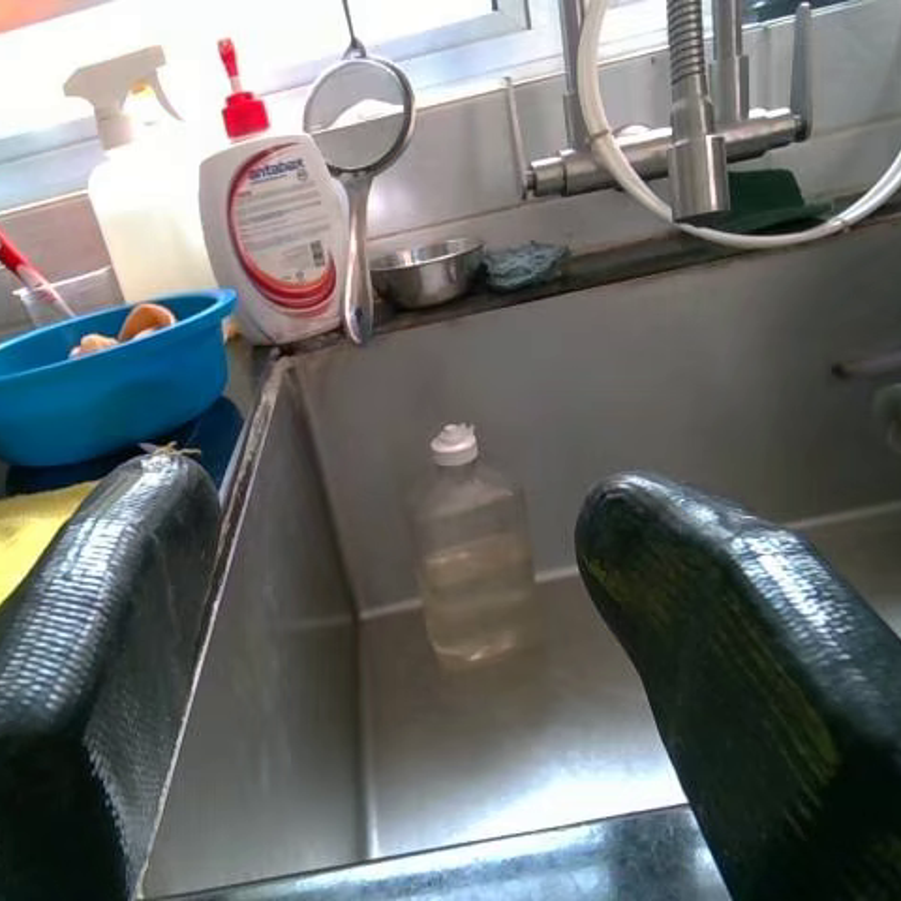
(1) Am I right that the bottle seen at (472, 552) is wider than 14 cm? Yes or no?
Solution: no
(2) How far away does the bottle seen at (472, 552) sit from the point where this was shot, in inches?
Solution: about 19.5 in
